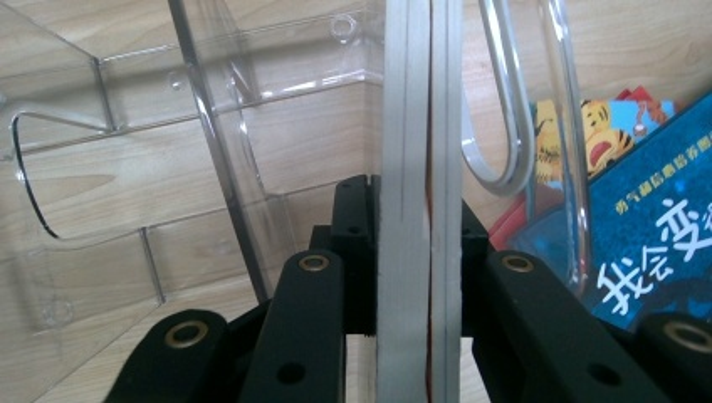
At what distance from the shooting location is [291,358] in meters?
0.05

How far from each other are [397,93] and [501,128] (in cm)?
18.7

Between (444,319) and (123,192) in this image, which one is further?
(123,192)

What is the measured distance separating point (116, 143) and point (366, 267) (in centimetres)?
19.4

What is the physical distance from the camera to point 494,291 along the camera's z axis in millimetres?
71

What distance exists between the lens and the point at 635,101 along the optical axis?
222mm

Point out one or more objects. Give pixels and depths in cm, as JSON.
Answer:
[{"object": "thin book", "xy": [417, 168], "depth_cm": 7.0}]

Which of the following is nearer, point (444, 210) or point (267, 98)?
point (444, 210)

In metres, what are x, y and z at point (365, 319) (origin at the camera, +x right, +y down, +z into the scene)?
(0.002, 0.027, 0.083)

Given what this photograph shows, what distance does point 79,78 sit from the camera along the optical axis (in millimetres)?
204

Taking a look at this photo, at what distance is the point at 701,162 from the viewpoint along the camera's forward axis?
0.22 meters

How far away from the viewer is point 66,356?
21.2cm

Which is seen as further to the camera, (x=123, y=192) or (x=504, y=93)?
(x=123, y=192)

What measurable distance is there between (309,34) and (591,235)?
205mm

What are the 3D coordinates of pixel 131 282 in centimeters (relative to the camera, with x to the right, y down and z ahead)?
(-13.2, 4.8, 21.4)

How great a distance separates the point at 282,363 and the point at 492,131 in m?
0.22

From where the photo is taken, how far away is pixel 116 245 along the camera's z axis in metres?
0.21

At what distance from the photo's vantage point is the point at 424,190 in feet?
0.23
